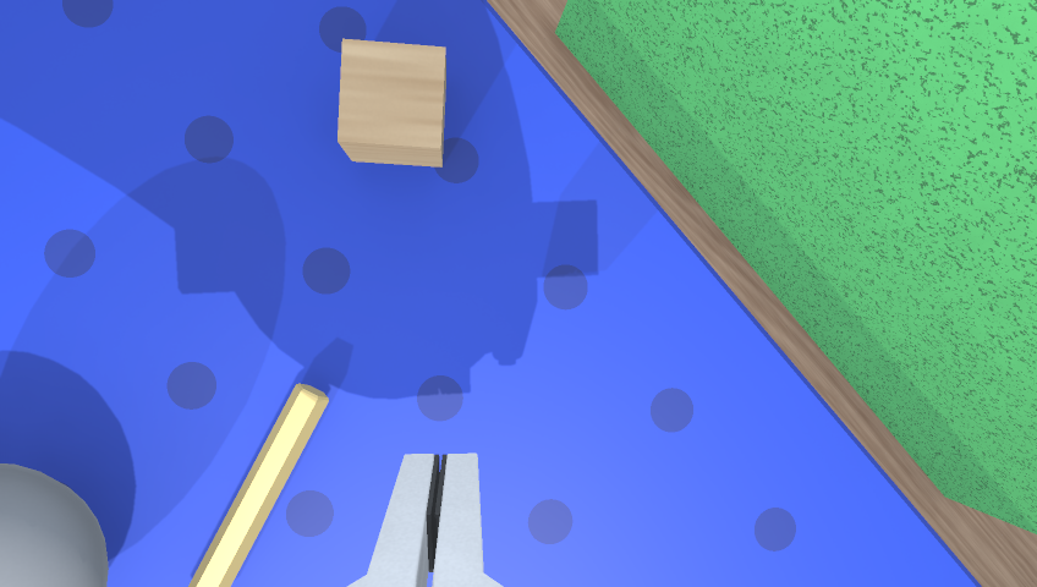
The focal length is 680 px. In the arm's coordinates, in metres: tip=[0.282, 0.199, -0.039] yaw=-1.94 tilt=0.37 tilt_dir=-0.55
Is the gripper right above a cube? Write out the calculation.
Cube: at (393, 103)
Going straight down, the gripper lands at: (443, 445)
Error right in the picture ~ -0.011 m
Error up in the picture ~ 0.089 m
Picture right, in the arm's axes = (cos(yaw), sin(yaw)) = (cos(-1.94), sin(-1.94)) = (-0.361, -0.933)
Picture up, in the arm's axes = (-sin(yaw), cos(yaw)) = (0.933, -0.361)
Move = error right * picture right + error up * picture up = -0.011 * (-0.361, -0.933) + 0.089 * (0.933, -0.361) = (0.087, -0.022) m
Goal = tip + move = (0.282, 0.199) + (0.087, -0.022) = (0.369, 0.177) m
Distance to move = sqrt(0.087**2 + (-0.022)**2) = 0.090 m
Lined up (within 0.02 m)? 0.090 >= 0.02, so no
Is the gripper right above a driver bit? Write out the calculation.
Driver bit: at (261, 488)
Going straight down, the gripper lands at: (443, 445)
Error right in the picture ~ -0.047 m
Error up in the picture ~ -0.009 m
Picture right, in the arm's axes = (cos(yaw), sin(yaw)) = (cos(-1.94), sin(-1.94)) = (-0.361, -0.933)
Picture up, in the arm's axes = (-sin(yaw), cos(yaw)) = (0.933, -0.361)
Move = error right * picture right + error up * picture up = -0.047 * (-0.361, -0.933) + (-0.009) * (0.933, -0.361) = (0.009, 0.047) m
Goal = tip + move = (0.282, 0.199) + (0.009, 0.047) = (0.291, 0.246) m
Distance to move = sqrt(0.009**2 + 0.047**2) = 0.048 m
Lined up (within 0.02 m)? 0.048 >= 0.02, so no
